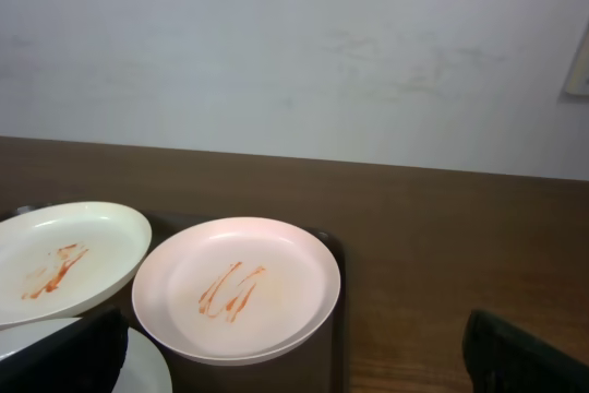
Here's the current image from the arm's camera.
From the gripper's perspective, how far above or below its aim is the black tray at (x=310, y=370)? 0.159 m down
After a 0.064 m push forward along its pointing axis, is the end effector still shy of the black tray? (Y/N) Y
Please report the left/right offset of the black tray from the gripper. 0.012 m right
